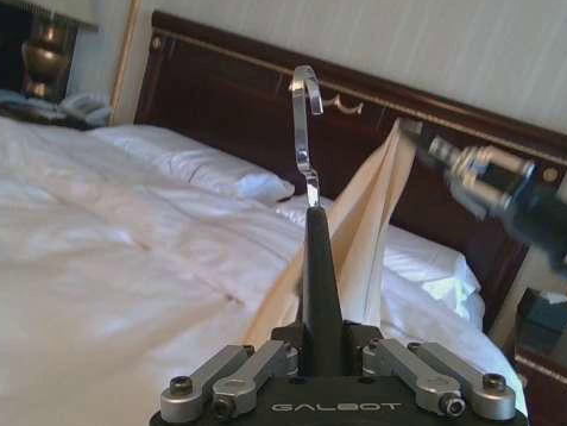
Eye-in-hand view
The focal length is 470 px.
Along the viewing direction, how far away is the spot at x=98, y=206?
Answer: Around 1.17 metres.
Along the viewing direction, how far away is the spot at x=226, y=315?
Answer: Around 0.89 metres.
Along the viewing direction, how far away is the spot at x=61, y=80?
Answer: Around 2.50 metres.
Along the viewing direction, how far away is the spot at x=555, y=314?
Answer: Around 1.47 metres.
